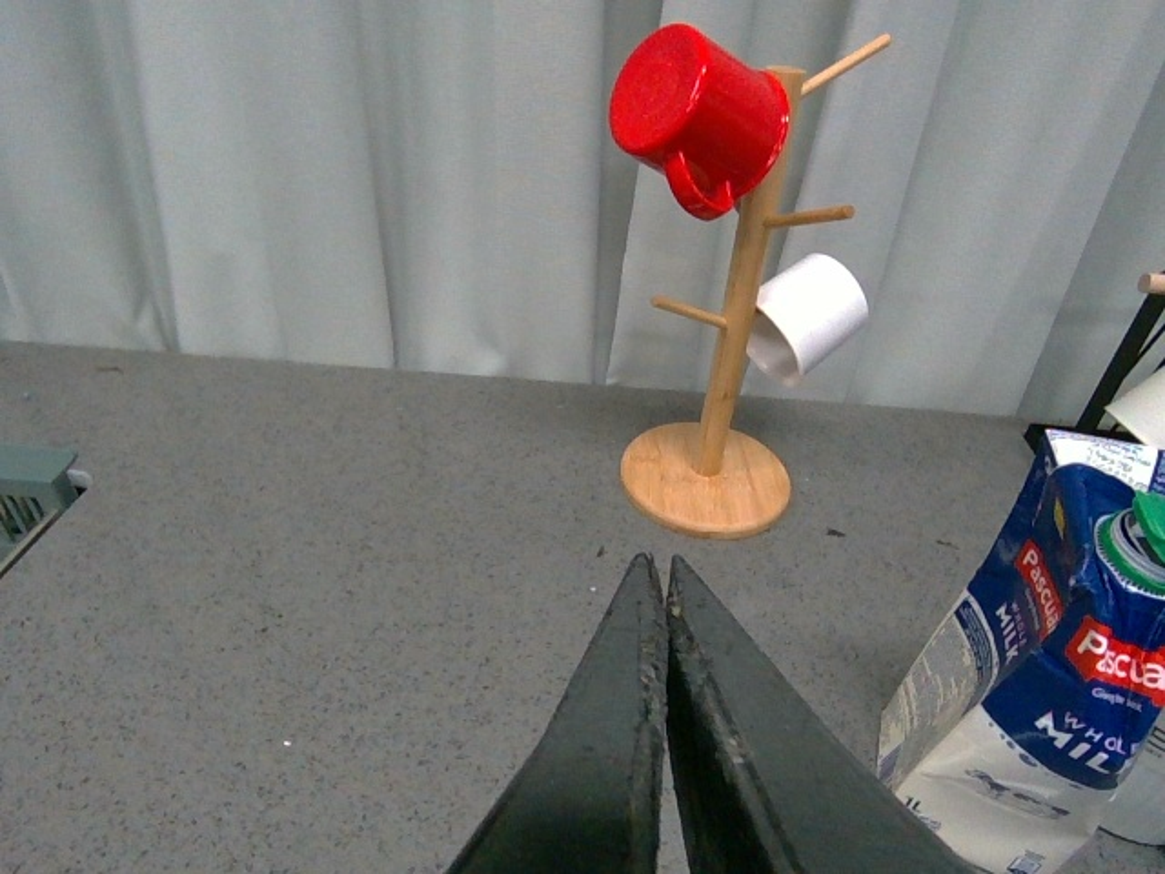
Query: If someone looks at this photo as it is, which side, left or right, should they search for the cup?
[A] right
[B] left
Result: A
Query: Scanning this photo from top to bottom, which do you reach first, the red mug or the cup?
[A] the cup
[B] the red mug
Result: B
